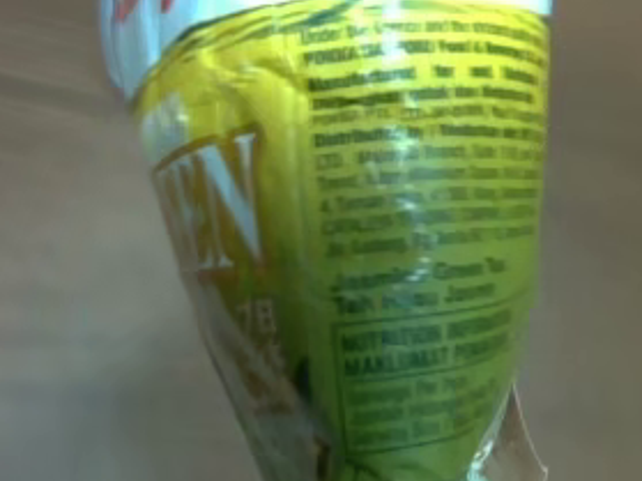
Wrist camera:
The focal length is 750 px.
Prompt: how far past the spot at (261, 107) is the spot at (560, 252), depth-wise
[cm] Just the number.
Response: 30.3

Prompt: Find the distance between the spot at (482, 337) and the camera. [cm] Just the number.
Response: 7.2

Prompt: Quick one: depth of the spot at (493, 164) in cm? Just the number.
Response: 7.1

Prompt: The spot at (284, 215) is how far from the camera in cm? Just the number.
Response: 7.2

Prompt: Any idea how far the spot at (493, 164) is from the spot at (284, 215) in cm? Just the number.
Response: 2.1

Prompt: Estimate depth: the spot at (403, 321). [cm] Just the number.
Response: 6.9

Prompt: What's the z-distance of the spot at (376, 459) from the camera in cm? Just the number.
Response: 7.0

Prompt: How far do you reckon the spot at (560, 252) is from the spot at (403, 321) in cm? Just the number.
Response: 32.7

